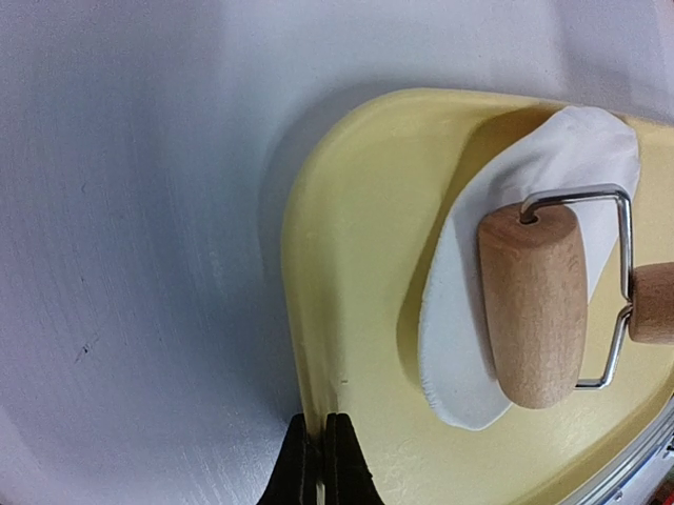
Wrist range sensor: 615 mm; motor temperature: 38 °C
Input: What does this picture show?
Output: It shows a robot gripper at the rim of a pale yellow tray that holds a wooden roller and a smooth white object.
Input: how much further is the spot at pixel (204, 355) than the spot at pixel (143, 46) from the cam
Answer in centimeters. Tell me briefly.
Output: Roughly 2.0 centimeters farther from the camera.
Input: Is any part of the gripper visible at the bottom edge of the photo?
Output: Yes, dark gripper fingers can be seen at the bottom edge.
Input: Where along the depth axis is the spot at pixel (635, 247), counting from the camera, in centimeters? Tell me briefly.
Output: The spot at pixel (635, 247) sits about 13.1 centimeters away.
Input: How much distance separates the camera from the rolling pin located at (532, 305), in centimeters? Tell me briefly.
Output: It's 8.4 centimeters away.
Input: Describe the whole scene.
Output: A pale yellow tray with rounded corners sits on a whitish surface. Inside it are a white, curved object and a wooden roller with a bent metal frame. Black gripper fingers are at the tray's edge, at the bottom of the view.
Input: So how far away from us is the spot at pixel (228, 204) in this picture, in centimeters? Tell me briefly.
Output: Maybe 7.8 centimeters.
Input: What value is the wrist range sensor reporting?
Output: The wrist range sensor is reporting 615 mm.
